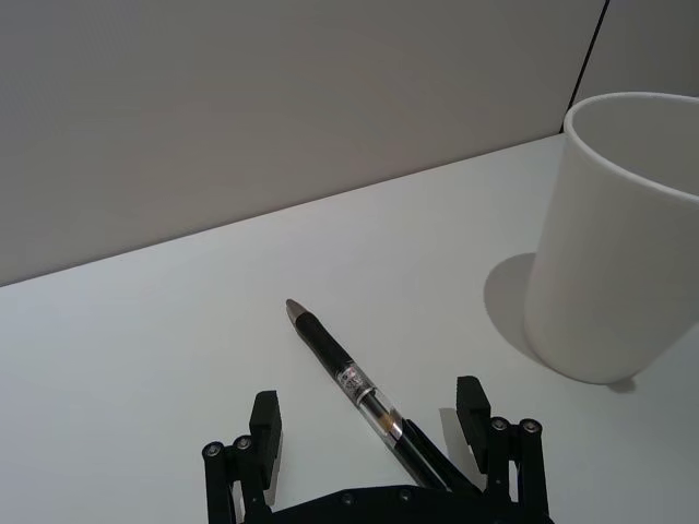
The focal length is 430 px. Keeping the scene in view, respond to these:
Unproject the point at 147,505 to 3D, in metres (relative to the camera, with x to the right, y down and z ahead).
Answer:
(-0.077, 0.094, 0.161)

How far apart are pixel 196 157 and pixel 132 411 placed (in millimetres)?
139

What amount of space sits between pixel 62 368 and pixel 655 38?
0.509m

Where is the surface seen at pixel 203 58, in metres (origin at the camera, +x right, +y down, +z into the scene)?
(-0.076, -0.101, 0.219)

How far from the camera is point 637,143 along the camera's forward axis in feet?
0.609

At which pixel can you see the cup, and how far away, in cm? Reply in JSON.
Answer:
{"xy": [617, 241], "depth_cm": 14.8}

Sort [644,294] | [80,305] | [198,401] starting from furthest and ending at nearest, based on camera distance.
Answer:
[80,305]
[198,401]
[644,294]

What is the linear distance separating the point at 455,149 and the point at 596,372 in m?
0.208

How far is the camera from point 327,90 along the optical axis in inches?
10.32

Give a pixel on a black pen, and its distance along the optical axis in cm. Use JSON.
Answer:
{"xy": [347, 378], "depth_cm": 19.4}

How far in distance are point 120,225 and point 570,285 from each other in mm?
239

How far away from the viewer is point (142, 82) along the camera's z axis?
212 millimetres

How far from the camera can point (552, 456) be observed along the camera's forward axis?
17.8 cm

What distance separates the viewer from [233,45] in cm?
22.2

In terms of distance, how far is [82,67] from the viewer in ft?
0.644

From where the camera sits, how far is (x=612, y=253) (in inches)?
6.00

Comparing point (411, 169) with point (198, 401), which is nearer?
point (198, 401)

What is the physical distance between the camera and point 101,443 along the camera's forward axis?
177 millimetres

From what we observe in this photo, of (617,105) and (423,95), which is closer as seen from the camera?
(617,105)
